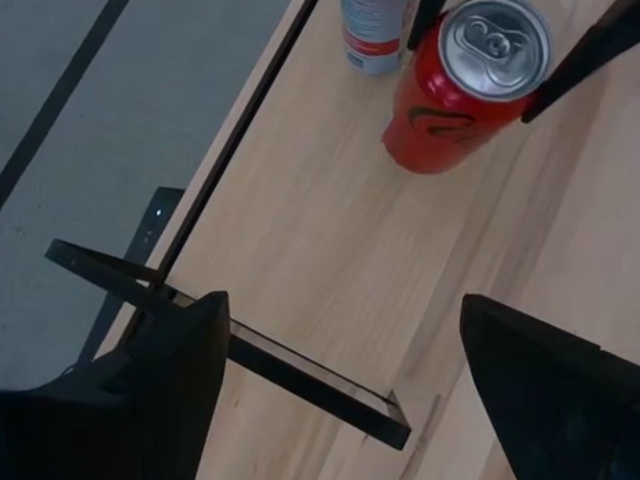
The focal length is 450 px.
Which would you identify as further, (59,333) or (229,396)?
(59,333)

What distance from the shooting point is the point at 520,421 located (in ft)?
0.28

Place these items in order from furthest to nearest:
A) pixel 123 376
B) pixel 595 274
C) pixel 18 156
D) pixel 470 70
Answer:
pixel 18 156 → pixel 595 274 → pixel 470 70 → pixel 123 376

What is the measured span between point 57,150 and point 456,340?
1469 mm

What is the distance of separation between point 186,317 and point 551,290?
0.36 m

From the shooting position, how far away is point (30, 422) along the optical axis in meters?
0.04

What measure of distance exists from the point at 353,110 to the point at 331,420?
258 millimetres

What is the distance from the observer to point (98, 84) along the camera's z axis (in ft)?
4.79

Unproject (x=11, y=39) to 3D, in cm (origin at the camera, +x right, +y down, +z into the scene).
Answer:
(-108.0, -70.3, 153.7)

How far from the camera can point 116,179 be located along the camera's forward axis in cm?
137.4

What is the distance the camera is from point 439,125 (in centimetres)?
23.6

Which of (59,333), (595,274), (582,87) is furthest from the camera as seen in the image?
(59,333)

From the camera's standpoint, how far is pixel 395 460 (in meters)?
0.35

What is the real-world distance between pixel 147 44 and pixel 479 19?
1524 millimetres

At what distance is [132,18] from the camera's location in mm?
1507

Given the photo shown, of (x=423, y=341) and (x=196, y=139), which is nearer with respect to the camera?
(x=423, y=341)

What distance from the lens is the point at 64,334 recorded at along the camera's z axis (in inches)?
50.32

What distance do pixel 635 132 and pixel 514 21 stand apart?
0.26m

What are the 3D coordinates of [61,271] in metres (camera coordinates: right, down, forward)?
(-0.776, 0.095, 1.322)

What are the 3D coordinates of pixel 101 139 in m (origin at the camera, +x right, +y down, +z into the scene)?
(-0.699, -0.321, 1.411)

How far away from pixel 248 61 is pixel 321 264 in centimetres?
124.8

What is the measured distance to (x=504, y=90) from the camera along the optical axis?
0.20 metres

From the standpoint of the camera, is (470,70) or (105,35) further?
(105,35)
